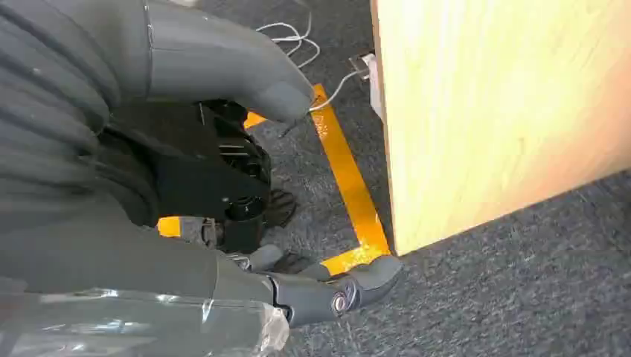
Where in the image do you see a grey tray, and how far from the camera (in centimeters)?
not found
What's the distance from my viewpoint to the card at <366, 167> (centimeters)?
not in the image
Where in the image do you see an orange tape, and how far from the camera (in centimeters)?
<346, 178>, 82.1cm
